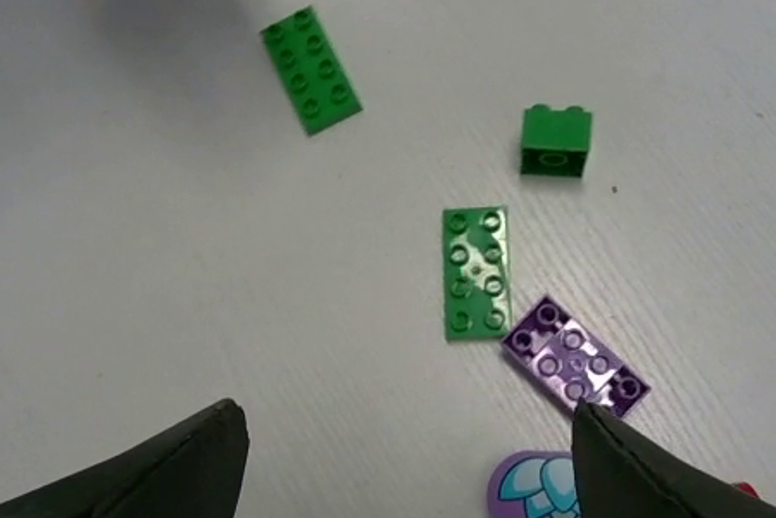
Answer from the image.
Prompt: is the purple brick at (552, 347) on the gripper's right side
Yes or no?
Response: Yes

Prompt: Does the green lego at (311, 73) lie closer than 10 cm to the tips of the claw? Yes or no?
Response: No

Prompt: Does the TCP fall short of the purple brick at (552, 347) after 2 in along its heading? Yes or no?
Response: Yes

